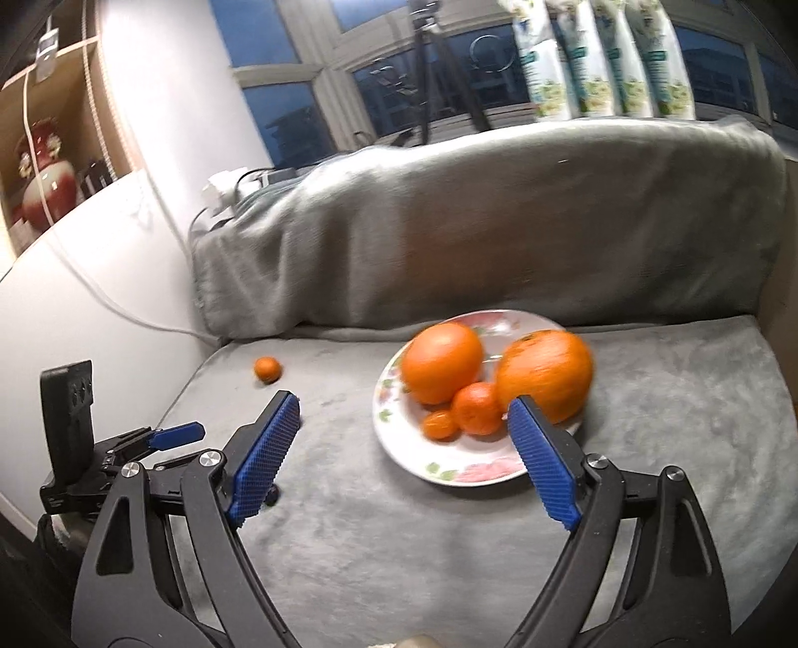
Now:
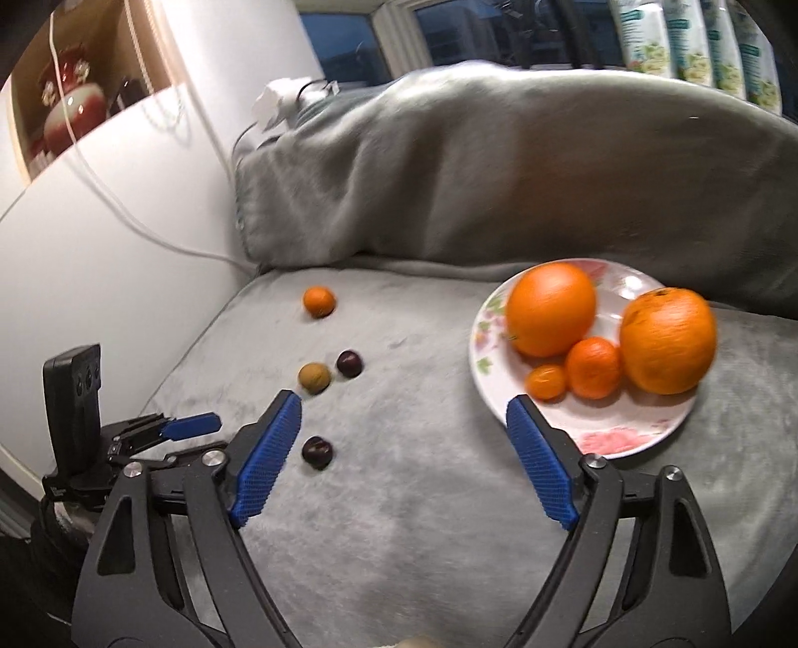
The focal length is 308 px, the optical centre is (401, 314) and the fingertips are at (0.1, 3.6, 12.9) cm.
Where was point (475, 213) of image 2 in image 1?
[381, 285]
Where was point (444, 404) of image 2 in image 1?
[361, 448]
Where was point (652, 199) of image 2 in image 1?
[534, 247]
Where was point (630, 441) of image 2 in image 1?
[507, 469]
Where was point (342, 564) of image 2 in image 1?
[287, 577]
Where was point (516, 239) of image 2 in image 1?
[419, 302]
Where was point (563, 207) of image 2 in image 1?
[453, 270]
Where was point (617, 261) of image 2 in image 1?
[514, 308]
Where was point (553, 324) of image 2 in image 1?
[439, 376]
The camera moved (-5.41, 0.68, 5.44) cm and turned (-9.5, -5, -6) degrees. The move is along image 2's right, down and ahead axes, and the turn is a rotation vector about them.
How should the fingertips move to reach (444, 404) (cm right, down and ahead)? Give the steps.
Match in image 1: (361, 448)
Lens distortion: too large to triangulate
Depth by eye ≈ 21.9 cm
Right of the camera ≈ 3.1 cm
Down from the camera ≈ 6.6 cm
From the fingertips = (right, down, depth) - fingertips = (3.1, 6.6, 21.9) - (0.1, 3.6, 12.9) = (3.0, 3.0, 9.0) cm
Between the fingers? no
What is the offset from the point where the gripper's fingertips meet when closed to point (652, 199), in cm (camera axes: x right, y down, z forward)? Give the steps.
Match in image 1: (534, 247)
Lens distortion: too large to triangulate
Depth by eye ≈ 17.1 cm
Right of the camera ≈ 20.0 cm
Down from the camera ≈ -9.3 cm
From the fingertips = (right, down, depth) - fingertips = (20.0, -9.3, 17.1) - (0.1, 3.6, 12.9) = (19.9, -12.9, 4.2) cm
Between the fingers? no
